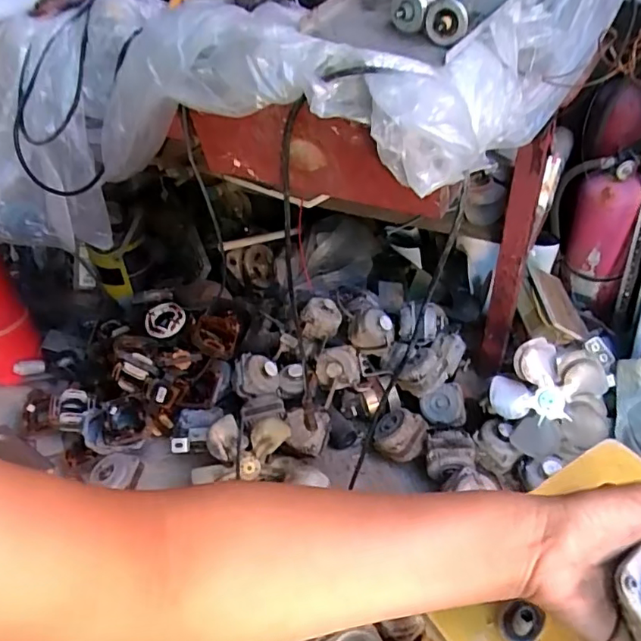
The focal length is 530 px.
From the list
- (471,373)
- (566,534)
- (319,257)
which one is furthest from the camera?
(319,257)

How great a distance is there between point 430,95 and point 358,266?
0.79 meters

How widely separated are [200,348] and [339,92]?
1.975ft

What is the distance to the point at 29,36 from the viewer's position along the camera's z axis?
678 mm

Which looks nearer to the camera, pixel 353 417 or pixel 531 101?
pixel 531 101

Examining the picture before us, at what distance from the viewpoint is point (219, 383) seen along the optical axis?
102.7cm

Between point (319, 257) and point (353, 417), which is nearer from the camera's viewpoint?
point (353, 417)

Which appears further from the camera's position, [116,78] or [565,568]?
[116,78]

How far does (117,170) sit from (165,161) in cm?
46.7

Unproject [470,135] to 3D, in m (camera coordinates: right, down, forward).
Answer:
(0.137, -0.169, 0.488)

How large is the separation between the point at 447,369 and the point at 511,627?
2.223ft

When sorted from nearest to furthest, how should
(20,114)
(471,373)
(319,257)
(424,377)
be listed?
1. (20,114)
2. (424,377)
3. (471,373)
4. (319,257)

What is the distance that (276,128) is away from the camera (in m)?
0.61

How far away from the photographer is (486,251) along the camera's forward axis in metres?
1.17

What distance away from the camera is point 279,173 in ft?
2.19

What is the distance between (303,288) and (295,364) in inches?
8.95

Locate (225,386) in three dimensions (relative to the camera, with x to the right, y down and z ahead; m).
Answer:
(-0.187, 0.131, 1.054)

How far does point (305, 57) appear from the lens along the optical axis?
0.54m

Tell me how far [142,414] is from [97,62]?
1.868 ft

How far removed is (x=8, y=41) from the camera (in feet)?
2.26

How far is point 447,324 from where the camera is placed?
1.15 metres

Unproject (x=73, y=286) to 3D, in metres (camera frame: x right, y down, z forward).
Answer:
(-0.635, -0.087, 1.376)

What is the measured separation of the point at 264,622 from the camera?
278 millimetres
